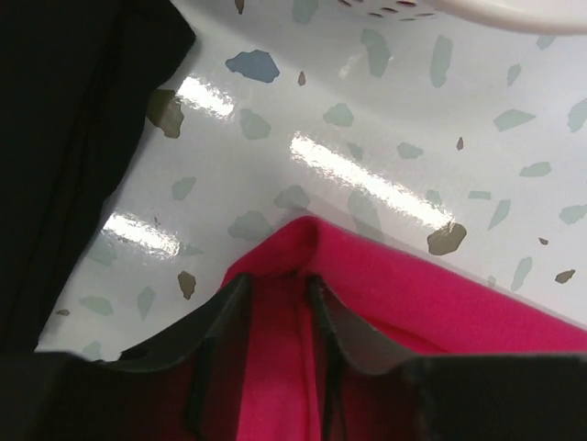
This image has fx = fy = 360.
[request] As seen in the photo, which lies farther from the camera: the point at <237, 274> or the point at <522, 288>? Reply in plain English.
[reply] From the camera's viewpoint, the farther of the point at <237, 274> and the point at <522, 288> is the point at <522, 288>.
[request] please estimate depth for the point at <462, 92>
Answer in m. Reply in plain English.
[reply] The distance between the lens and the point at <462, 92> is 0.147 m.
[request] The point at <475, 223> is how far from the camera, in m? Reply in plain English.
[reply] Measured from the camera, the point at <475, 223> is 0.161 m away.
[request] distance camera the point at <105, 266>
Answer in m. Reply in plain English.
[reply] The point at <105, 266> appears at a camera distance of 0.146 m.
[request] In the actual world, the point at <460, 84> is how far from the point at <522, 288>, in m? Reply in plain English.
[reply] The estimated distance from the point at <522, 288> to the point at <460, 84> is 0.101 m.
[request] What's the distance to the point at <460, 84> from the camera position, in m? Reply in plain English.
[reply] The camera is separated from the point at <460, 84> by 0.146 m.
